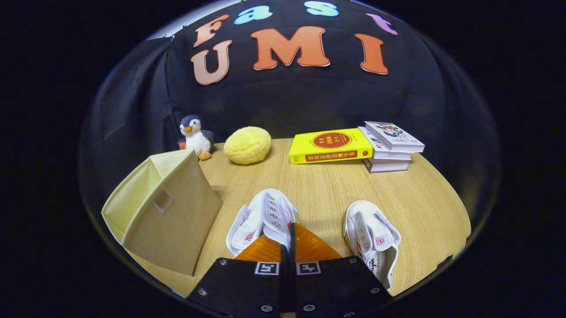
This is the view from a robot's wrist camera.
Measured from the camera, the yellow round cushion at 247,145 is 454 millimeters away.
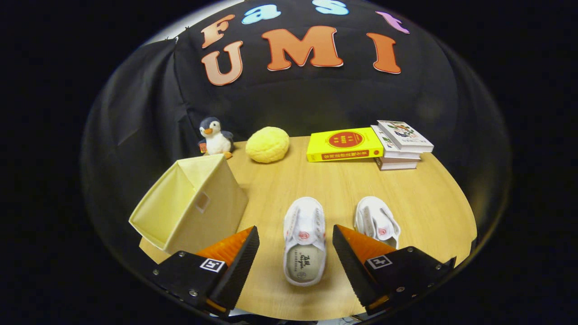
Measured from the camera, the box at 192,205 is 196 millimeters away.
